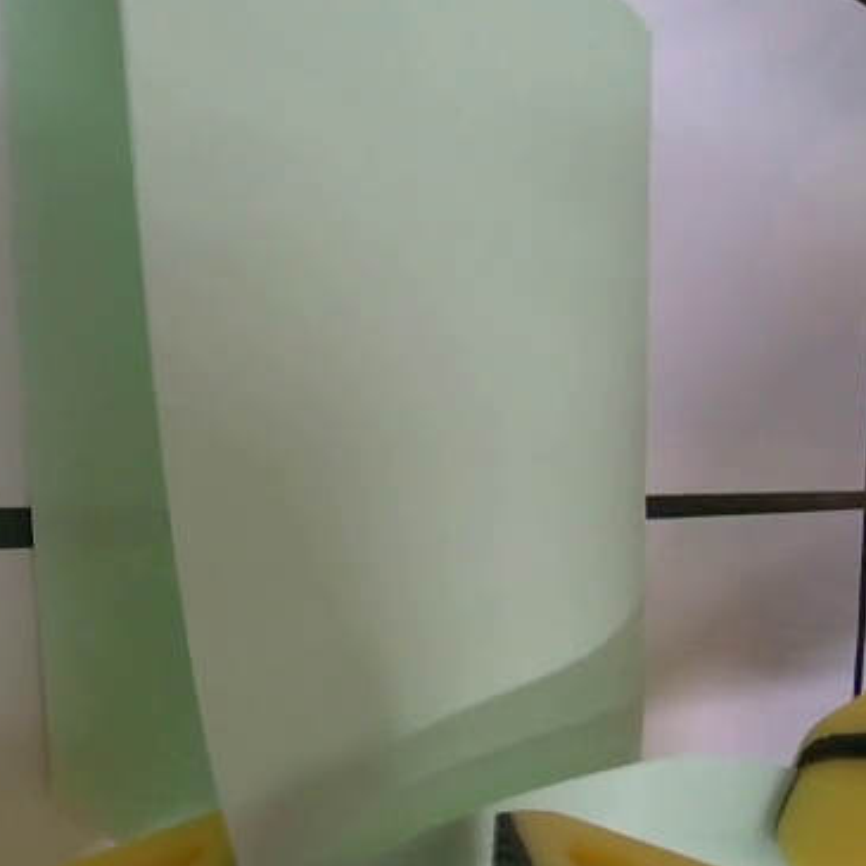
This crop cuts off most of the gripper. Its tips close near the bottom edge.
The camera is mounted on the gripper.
how far do the fingers have to go forward to get to the green paper at pixel (124, 720)
Answer:
1.0 cm
in gripper frame, up/down to the green paper at pixel (124, 720)?
Answer:
0.8 cm up
What's the left-right separation from the fingertips to the green paper at pixel (124, 720)?
Answer:
2.8 cm to the left
